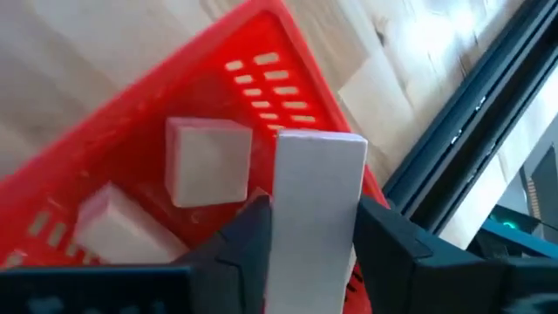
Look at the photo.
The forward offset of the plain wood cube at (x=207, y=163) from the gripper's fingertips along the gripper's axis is 13 millimeters.
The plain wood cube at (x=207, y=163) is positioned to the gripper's left.
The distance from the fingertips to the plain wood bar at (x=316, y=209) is 17 millimeters.
